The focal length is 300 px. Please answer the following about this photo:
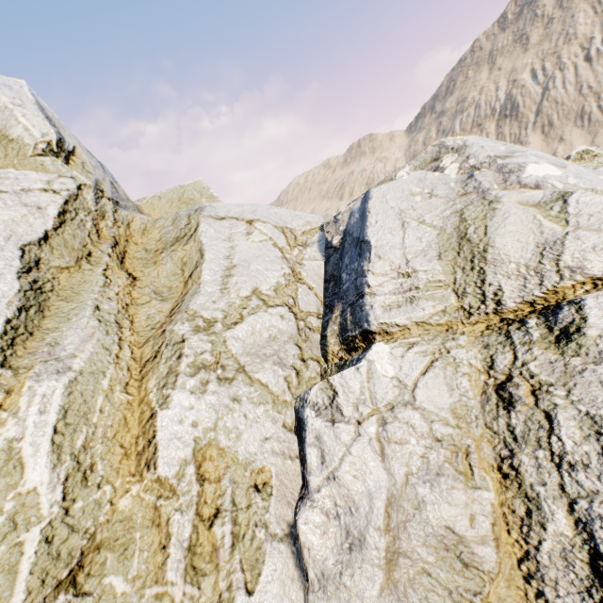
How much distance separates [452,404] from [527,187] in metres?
3.60

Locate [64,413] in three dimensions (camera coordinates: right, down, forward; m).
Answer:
(-2.72, 1.28, 3.46)

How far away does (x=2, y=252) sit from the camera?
14.3 ft

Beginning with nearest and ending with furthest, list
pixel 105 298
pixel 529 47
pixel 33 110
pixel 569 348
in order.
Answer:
pixel 569 348
pixel 105 298
pixel 33 110
pixel 529 47

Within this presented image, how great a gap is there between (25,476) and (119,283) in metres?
3.46

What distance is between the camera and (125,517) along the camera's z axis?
11.4ft

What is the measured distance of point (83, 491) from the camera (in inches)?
129

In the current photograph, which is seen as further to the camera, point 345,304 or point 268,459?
point 345,304

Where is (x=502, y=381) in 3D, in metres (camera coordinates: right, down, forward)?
(2.39, 0.95, 3.59)

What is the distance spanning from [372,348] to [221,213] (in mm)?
4746

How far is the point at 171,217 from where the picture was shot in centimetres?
696

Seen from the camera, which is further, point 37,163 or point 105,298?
point 37,163

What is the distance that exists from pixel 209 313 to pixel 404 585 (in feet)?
14.2

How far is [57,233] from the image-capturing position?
16.6 feet

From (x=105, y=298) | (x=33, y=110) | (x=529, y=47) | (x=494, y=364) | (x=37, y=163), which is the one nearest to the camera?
(x=494, y=364)

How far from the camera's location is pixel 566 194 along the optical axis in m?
4.07

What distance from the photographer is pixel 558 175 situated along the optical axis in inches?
187

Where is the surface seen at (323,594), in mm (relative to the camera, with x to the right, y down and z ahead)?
(237, 3129, 3225)

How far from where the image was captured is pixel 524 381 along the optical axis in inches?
136

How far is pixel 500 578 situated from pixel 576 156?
2152 centimetres

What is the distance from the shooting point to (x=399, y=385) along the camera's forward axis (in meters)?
3.96

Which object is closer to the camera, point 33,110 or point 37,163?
point 37,163

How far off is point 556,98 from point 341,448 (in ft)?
222
